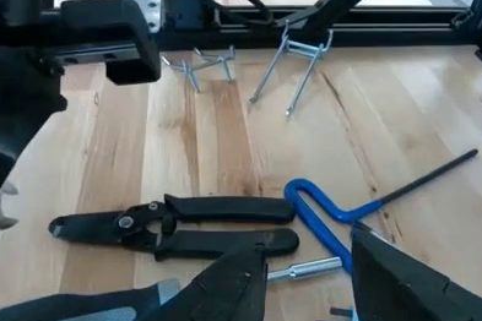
What's the fingertip-to-target distance if the target is the blue-handled hex key @ <374, 202>?

19.8 cm away.

